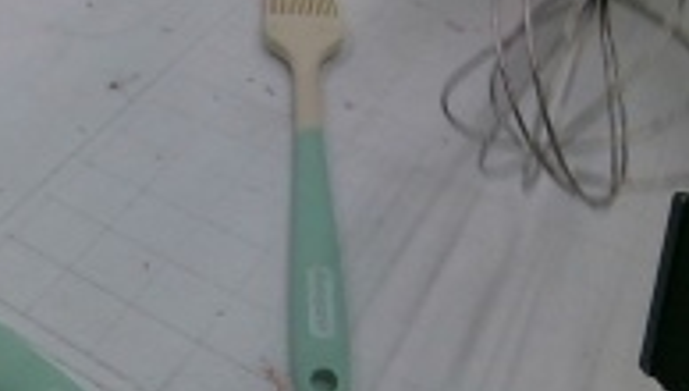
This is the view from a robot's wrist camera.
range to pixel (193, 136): 270 millimeters
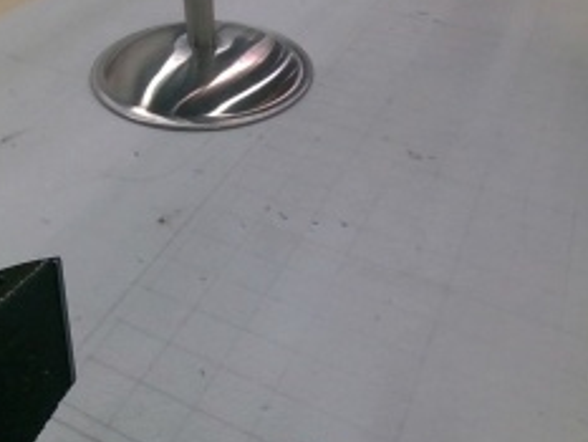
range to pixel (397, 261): 255 millimeters
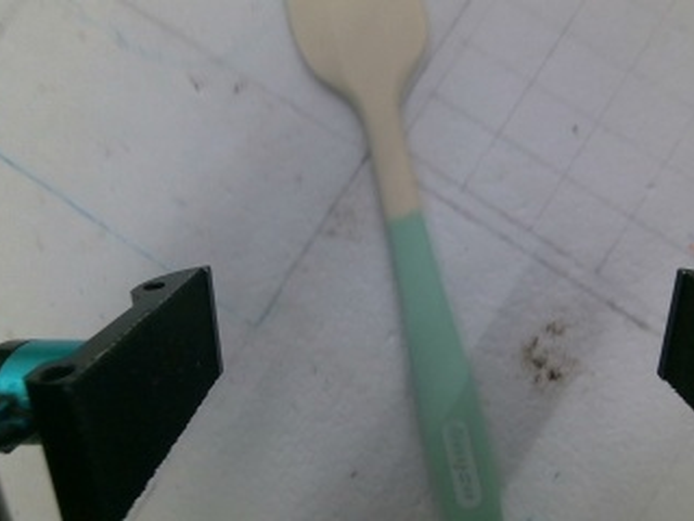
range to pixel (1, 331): 159 millimeters
